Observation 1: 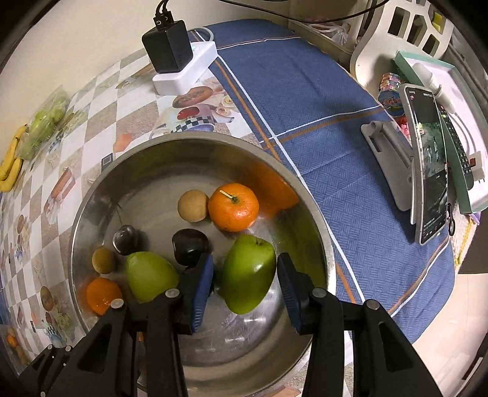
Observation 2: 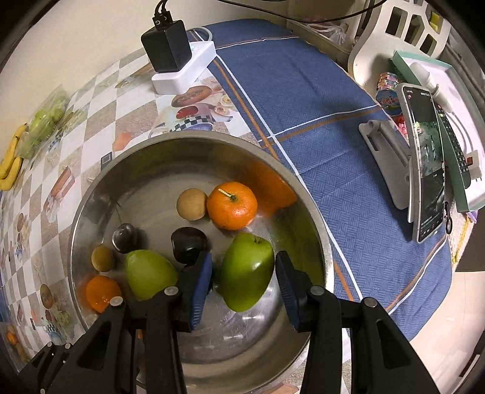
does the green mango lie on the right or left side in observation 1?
left
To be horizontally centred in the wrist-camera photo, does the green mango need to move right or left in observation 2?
right
